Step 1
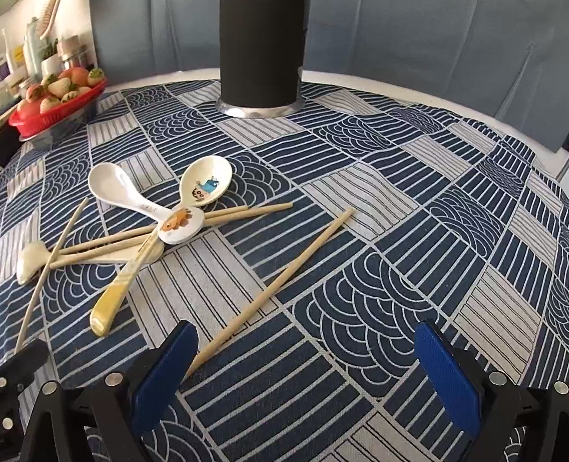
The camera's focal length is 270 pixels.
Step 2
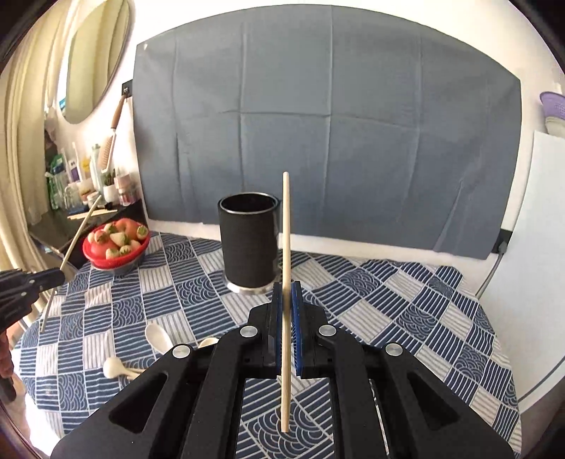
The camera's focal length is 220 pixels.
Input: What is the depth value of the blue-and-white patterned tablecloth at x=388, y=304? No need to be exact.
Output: about 14 inches
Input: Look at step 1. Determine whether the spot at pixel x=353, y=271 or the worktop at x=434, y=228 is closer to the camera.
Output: the spot at pixel x=353, y=271
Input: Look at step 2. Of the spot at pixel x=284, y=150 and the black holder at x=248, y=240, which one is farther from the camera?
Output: the spot at pixel x=284, y=150
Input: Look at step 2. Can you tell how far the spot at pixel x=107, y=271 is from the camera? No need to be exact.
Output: about 14 inches
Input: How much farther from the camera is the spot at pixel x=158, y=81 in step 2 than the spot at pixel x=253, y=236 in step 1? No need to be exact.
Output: 10 inches
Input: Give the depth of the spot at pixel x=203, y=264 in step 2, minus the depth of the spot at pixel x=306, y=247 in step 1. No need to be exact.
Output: 11 inches
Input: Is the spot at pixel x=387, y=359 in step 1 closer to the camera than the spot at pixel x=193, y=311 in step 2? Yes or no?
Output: yes
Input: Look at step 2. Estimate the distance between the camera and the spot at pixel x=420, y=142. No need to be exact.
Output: about 15 inches
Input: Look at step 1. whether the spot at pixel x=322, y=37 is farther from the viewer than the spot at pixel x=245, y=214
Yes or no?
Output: yes
